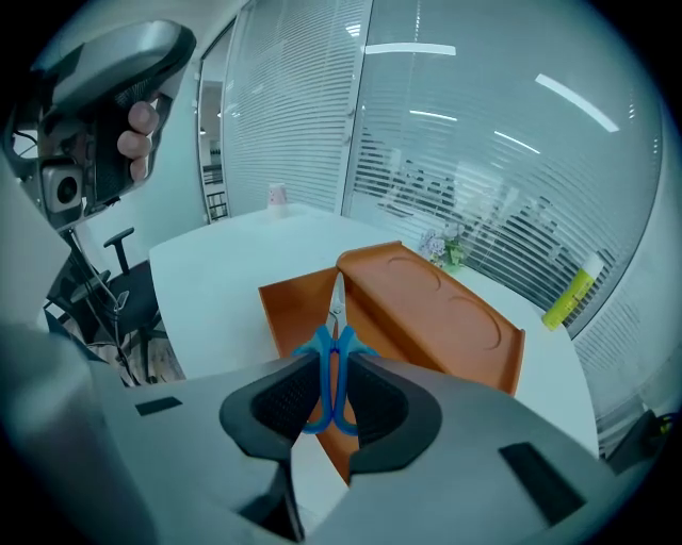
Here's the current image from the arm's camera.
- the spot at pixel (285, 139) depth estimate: 0.573 meters
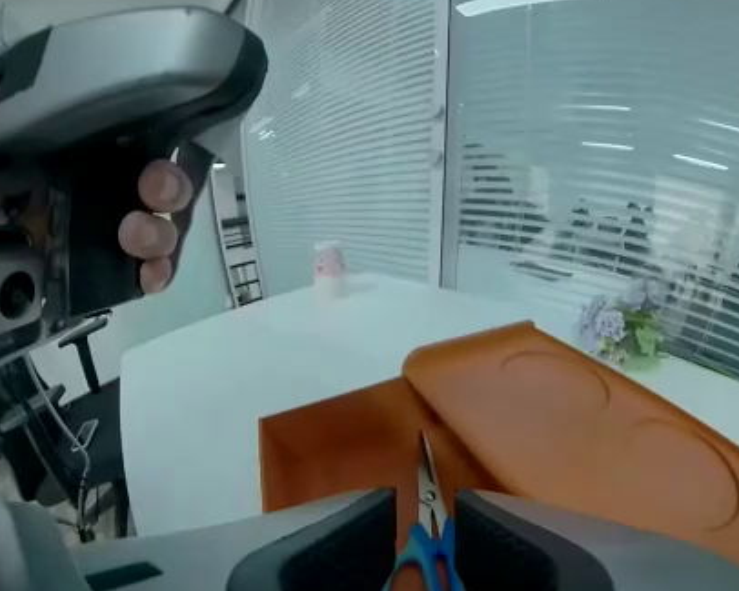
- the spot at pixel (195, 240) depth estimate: 1.661 meters
